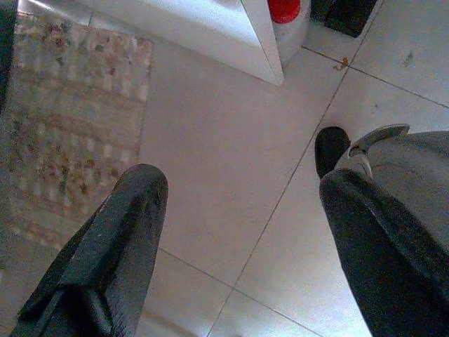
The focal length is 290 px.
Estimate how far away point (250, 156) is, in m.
0.638
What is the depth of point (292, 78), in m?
0.589
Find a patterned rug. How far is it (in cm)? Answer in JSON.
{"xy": [78, 89], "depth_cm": 70.6}
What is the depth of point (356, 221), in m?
0.080
